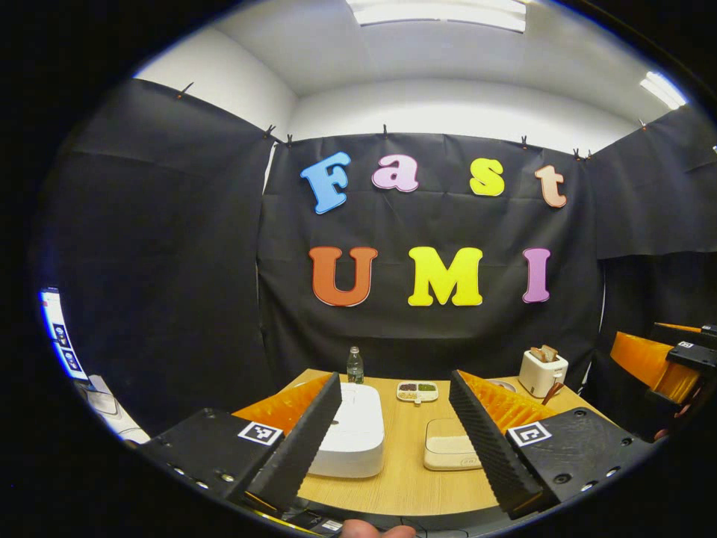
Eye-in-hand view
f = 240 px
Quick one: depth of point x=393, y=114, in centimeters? 106.5 centimeters
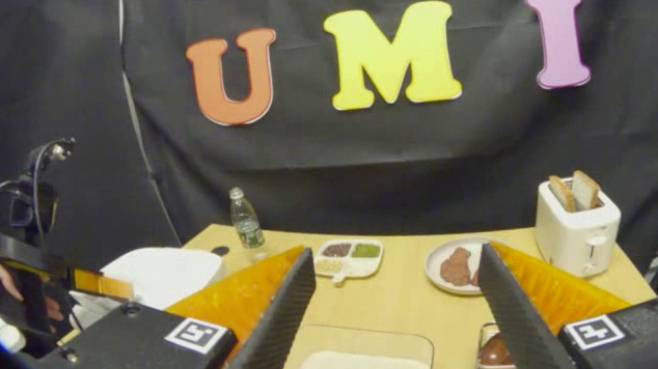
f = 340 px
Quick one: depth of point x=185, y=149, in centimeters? 102.3 centimeters
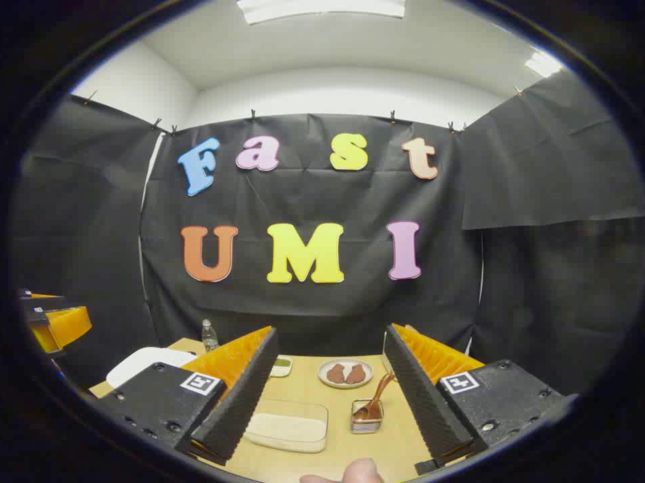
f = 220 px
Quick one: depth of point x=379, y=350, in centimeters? 92.5 centimeters
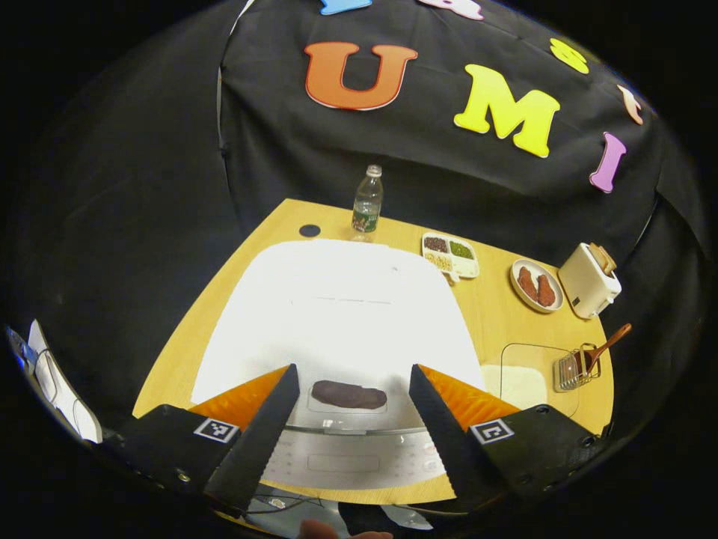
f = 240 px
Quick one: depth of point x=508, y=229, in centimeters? 70.6 centimeters
